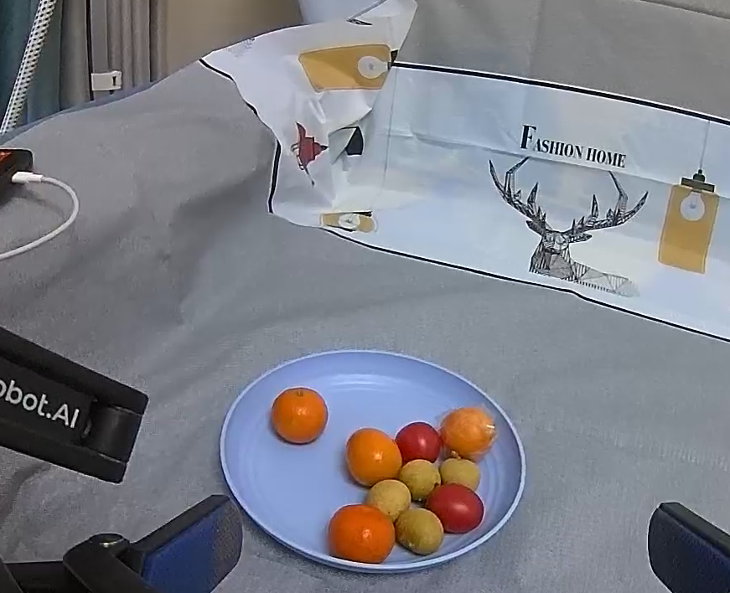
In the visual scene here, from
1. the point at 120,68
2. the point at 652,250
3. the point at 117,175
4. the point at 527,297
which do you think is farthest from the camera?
the point at 120,68

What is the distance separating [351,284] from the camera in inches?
23.52

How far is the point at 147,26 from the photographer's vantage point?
103.2cm

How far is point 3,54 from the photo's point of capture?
2.904 ft

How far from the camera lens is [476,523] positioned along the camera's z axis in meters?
0.350

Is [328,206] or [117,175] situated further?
[328,206]

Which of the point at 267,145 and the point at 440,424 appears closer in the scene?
the point at 440,424

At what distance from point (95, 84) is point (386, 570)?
0.845 m

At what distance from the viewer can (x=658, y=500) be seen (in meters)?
0.382

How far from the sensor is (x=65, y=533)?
0.334 meters

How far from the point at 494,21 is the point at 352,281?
364 mm

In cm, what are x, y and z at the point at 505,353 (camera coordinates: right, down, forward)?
(12.0, 4.8, 52.5)

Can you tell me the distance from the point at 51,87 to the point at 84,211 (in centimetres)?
60.9

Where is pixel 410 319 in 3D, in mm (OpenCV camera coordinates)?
(40, 20, 551)

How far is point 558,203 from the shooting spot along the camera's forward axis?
2.377 ft

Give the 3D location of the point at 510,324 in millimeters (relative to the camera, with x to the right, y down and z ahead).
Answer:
(132, 25, 560)

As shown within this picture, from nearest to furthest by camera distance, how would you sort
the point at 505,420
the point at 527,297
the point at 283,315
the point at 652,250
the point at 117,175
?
the point at 505,420
the point at 117,175
the point at 283,315
the point at 527,297
the point at 652,250

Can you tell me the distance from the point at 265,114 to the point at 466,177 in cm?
26.1

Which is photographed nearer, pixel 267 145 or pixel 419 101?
pixel 267 145

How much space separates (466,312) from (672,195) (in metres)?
0.314

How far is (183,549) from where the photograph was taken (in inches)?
4.03

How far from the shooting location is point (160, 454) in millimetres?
395

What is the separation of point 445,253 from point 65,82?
688 mm
